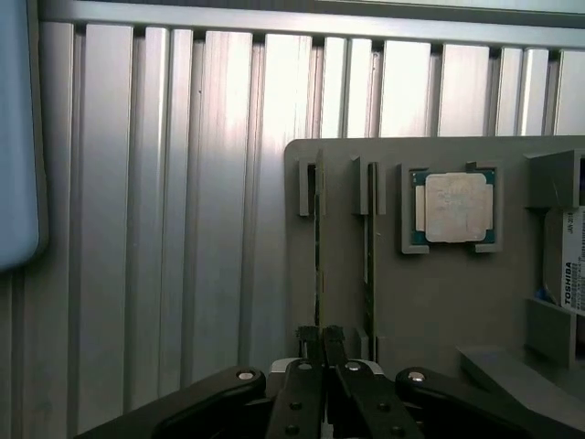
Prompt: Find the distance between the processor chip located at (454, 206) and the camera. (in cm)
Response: 22.3 cm

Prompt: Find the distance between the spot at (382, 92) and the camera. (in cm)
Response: 24.1 cm

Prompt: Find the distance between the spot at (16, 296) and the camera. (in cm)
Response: 24.7 cm

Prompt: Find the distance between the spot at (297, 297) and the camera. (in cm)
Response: 24.1 cm

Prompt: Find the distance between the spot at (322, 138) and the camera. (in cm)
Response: 23.6 cm

